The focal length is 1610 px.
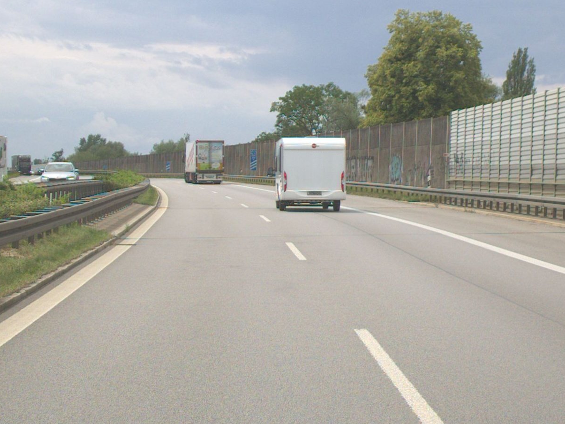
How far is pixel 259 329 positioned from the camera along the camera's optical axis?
50.9 ft

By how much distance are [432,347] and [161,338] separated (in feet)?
8.08

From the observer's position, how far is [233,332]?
1528cm

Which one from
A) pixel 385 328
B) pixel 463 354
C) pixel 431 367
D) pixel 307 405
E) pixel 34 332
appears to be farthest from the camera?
pixel 385 328

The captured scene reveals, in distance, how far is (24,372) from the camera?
39.9 feet

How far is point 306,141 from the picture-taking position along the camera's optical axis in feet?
183

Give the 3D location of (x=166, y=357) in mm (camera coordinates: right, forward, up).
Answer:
(-957, 13205, -1183)

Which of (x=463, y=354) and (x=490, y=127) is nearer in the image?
(x=463, y=354)

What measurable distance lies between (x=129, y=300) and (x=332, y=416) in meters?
8.76

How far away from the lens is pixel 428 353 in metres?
13.8

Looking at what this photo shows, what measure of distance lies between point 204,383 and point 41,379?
119 cm

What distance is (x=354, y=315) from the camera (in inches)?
681

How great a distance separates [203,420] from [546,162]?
48.3m

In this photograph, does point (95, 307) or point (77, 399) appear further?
point (95, 307)

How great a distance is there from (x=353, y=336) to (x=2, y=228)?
24.0 feet

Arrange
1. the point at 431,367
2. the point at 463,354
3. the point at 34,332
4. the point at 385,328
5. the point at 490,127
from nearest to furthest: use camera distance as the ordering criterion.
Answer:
the point at 431,367 < the point at 463,354 < the point at 34,332 < the point at 385,328 < the point at 490,127

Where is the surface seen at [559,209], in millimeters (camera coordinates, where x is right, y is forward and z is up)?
(8614, 50008, 76)

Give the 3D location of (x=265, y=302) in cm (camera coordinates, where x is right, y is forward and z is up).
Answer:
(-20, 1874, -105)

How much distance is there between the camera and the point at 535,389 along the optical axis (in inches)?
455

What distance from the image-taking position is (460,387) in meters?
11.6

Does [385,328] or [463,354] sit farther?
[385,328]

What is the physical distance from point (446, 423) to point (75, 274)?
45.0 feet

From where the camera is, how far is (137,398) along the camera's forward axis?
10836 mm
